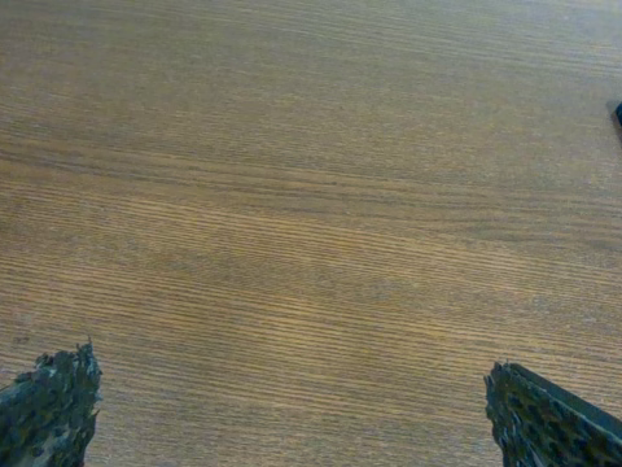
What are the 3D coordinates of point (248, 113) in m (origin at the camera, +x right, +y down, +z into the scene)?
(-0.041, -0.078, 0.272)

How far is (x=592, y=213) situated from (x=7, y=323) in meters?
0.32

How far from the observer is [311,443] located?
169 mm

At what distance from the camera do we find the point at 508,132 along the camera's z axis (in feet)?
0.93

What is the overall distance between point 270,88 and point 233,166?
2.95 inches

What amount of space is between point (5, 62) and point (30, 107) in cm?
5.3

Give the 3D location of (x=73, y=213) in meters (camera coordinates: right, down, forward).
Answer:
(-0.125, -0.011, 0.218)

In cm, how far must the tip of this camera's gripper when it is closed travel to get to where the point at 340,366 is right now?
9.7

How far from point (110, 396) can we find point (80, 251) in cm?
7.5

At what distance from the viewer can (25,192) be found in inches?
8.75

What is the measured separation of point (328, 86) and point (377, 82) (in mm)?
37

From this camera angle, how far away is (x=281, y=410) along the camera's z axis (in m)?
0.17

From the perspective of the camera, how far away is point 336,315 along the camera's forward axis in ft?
0.66

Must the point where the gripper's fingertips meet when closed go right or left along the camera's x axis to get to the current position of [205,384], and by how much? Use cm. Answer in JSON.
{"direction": "left", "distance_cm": 4.2}

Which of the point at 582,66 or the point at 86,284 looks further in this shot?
the point at 582,66

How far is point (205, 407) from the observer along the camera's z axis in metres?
0.17

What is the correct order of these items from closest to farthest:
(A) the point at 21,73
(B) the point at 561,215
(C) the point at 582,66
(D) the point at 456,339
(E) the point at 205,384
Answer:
(E) the point at 205,384, (D) the point at 456,339, (B) the point at 561,215, (A) the point at 21,73, (C) the point at 582,66

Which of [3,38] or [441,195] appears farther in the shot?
[3,38]

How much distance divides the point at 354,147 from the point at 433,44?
139mm

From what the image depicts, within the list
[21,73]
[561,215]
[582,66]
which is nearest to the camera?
[561,215]

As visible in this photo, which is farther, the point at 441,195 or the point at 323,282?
the point at 441,195

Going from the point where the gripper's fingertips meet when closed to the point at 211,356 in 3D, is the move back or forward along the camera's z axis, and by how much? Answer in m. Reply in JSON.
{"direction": "forward", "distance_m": 0.089}

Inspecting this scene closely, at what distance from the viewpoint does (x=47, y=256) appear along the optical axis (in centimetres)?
20.3

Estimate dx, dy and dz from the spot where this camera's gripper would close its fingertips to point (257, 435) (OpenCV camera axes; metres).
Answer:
(-0.019, 0.047, 0.073)

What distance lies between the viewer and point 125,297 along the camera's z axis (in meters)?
0.20

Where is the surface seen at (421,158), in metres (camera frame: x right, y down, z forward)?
(0.069, -0.046, 0.263)

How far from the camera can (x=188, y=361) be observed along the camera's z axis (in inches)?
7.16
